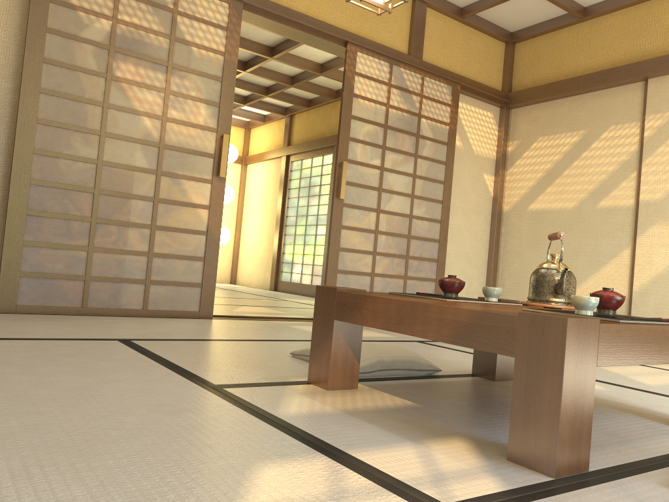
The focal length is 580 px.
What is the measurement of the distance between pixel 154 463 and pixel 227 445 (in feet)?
0.63

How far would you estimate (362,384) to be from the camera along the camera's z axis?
2128 millimetres

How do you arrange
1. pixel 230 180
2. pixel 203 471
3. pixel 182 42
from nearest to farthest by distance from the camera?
pixel 203 471
pixel 182 42
pixel 230 180

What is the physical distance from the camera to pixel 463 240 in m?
5.66

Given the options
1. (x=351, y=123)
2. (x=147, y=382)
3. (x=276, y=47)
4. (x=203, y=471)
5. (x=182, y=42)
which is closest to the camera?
(x=203, y=471)

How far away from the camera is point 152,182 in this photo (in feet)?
12.5

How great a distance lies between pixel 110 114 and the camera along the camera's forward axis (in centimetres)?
363

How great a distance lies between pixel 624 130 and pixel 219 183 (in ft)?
11.3

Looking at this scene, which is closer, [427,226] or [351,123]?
[351,123]

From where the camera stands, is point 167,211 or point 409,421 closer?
point 409,421

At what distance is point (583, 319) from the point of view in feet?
4.28

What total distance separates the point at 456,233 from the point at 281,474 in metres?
4.69

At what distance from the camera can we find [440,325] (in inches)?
62.0

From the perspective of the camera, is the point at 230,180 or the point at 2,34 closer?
the point at 2,34

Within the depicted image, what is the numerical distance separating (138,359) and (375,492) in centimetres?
142

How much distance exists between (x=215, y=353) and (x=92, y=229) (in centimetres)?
154

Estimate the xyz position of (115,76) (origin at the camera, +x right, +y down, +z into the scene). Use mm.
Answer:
(-1377, -1098, 3639)

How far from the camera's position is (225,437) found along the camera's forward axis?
4.39ft

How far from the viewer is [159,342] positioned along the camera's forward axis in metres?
2.72

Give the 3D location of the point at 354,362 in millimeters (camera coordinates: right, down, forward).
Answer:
(70, 390, 2030)

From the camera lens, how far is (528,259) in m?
5.60

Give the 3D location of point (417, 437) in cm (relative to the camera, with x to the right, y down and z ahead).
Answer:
(21, 48, 149)

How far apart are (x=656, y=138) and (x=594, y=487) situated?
14.0ft
